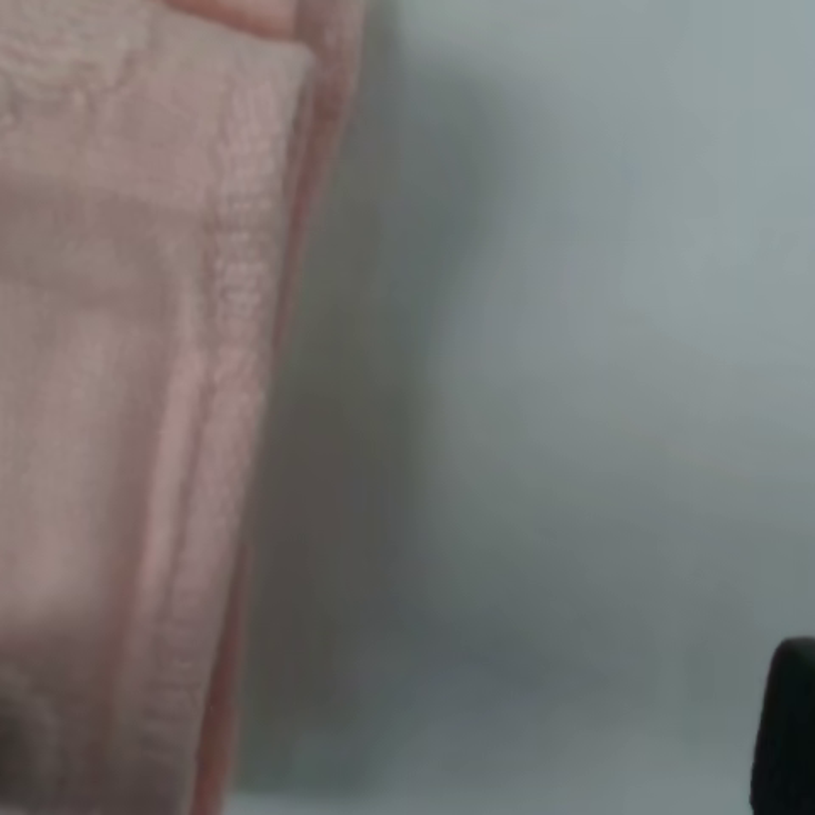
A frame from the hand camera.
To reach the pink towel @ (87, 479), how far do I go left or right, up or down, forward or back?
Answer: left 3.1 centimeters; up 1.8 centimeters; forward 1.4 centimeters
